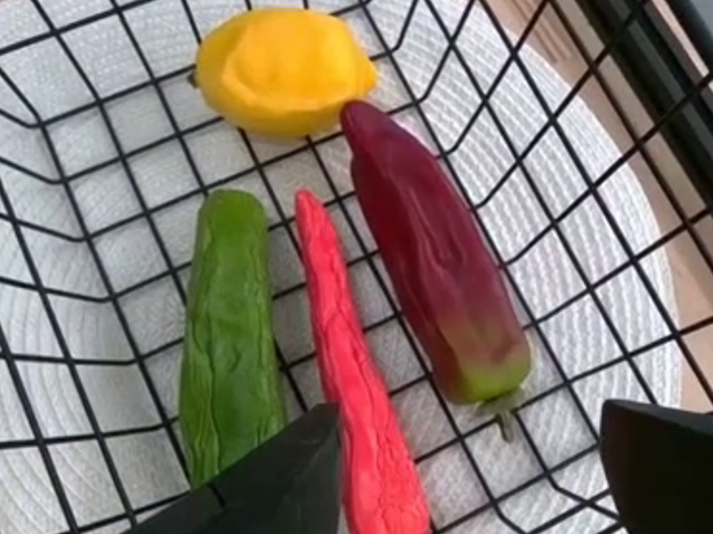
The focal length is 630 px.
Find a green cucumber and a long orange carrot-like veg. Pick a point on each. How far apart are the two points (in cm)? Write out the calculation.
Green cucumber: pixel (233, 413), depth ≈ 21.2 cm
Long orange carrot-like veg: pixel (381, 488), depth ≈ 22.1 cm
Offset in the image plane ≈ 5.7 cm
Depth offset = 22.1 − 21.2 = 0.9 cm
Distance = √(offset in the image plane² + depth offset²) = √(5.7² + 0.9²) = 5.8 cm
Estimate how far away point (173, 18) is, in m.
0.29
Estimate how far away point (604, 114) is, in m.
0.30
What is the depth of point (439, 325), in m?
0.23
